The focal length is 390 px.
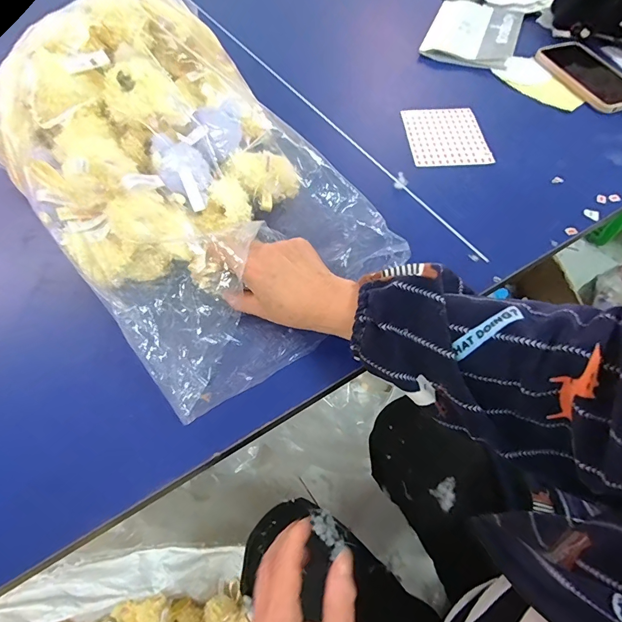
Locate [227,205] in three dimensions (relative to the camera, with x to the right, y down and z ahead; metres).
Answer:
(-0.081, -0.101, 0.382)

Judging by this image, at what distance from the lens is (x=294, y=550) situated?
271mm

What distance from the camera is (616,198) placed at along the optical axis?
1.518 feet

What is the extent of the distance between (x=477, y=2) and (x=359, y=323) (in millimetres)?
753

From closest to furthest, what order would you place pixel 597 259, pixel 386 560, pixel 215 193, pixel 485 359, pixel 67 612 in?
pixel 485 359 → pixel 215 193 → pixel 67 612 → pixel 386 560 → pixel 597 259

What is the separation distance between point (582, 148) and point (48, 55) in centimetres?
59.7

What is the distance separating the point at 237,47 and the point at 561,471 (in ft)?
2.399

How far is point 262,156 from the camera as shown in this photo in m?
0.407

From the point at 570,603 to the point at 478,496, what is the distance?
202 millimetres

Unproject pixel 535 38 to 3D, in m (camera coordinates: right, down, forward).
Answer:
(0.363, -0.439, 0.653)

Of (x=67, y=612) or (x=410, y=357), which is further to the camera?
(x=67, y=612)

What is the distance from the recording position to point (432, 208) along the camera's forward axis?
1.501ft

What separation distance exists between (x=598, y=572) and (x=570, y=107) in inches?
23.35

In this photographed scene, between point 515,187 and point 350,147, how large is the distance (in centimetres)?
21.0

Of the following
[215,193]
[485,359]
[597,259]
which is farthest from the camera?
[597,259]

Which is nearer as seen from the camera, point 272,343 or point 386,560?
point 272,343

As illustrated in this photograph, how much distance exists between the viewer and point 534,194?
1.548 ft

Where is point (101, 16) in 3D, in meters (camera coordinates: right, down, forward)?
(-0.179, -0.251, 0.346)

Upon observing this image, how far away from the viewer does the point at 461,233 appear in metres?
0.437

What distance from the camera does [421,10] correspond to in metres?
0.728

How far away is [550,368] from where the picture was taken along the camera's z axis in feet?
0.859

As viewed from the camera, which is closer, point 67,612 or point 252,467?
point 67,612

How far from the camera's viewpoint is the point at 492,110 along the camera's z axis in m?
0.554
